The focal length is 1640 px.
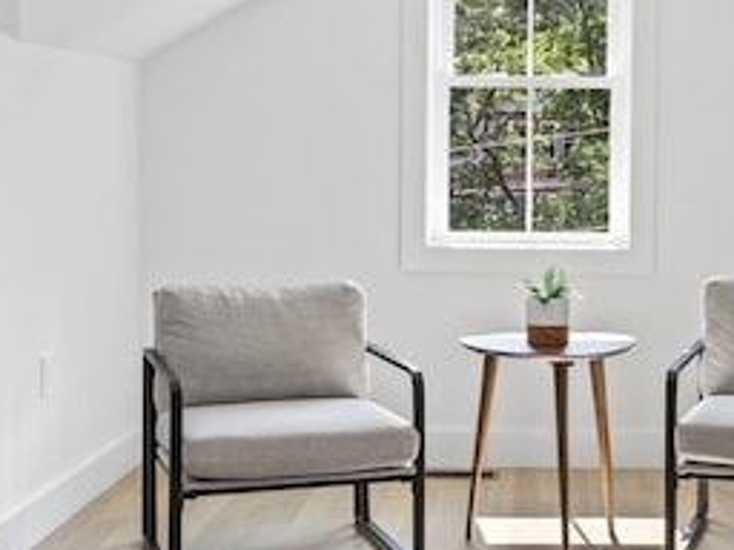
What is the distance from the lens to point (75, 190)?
19.0 feet

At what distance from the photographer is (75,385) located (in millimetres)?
5834

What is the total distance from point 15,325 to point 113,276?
1129 millimetres

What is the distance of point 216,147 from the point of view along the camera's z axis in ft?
21.7

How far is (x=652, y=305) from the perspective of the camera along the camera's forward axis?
6.50m

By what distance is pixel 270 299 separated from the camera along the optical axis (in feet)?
17.6

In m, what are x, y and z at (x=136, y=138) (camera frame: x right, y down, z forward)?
(-0.90, -0.54, 6.58)

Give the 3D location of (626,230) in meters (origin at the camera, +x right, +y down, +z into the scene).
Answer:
(1.05, -0.18, 6.57)

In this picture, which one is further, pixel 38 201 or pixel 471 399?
pixel 471 399

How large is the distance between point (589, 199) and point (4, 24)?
2704 mm

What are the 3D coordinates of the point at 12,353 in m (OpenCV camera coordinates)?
(-1.06, 0.24, 5.15)

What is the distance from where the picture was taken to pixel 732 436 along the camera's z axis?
477 cm

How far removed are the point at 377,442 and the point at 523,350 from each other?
0.76 m

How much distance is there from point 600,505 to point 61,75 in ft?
7.80

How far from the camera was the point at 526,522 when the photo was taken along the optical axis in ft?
18.2

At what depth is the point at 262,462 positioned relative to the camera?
4.67m

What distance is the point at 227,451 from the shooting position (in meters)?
4.67

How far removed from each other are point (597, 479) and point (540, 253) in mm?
937

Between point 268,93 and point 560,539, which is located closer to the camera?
point 560,539

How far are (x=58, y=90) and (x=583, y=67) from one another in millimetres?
2218
